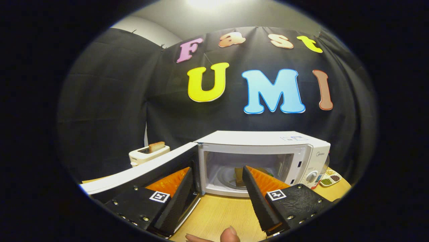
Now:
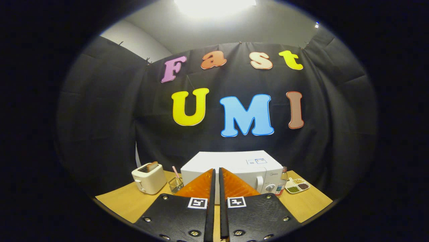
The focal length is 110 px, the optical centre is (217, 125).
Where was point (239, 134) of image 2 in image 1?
[266, 111]
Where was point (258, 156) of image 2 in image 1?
[292, 134]
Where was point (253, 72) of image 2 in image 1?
[275, 50]
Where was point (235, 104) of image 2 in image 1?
[260, 77]
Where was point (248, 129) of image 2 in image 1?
[276, 105]
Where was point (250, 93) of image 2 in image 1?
[274, 68]
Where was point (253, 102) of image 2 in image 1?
[280, 76]
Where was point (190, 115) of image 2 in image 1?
[208, 90]
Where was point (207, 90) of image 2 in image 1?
[227, 64]
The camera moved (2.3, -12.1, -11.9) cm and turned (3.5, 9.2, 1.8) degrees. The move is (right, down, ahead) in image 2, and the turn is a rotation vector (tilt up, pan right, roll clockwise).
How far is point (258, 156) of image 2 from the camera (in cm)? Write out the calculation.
Same point in image 1: (292, 134)
Lens distortion: too large to triangulate
Estimated depth ≈ 51.4 cm
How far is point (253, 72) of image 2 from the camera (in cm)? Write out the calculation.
Same point in image 1: (275, 50)
Lens distortion: too large to triangulate
Estimated depth ≈ 71.0 cm
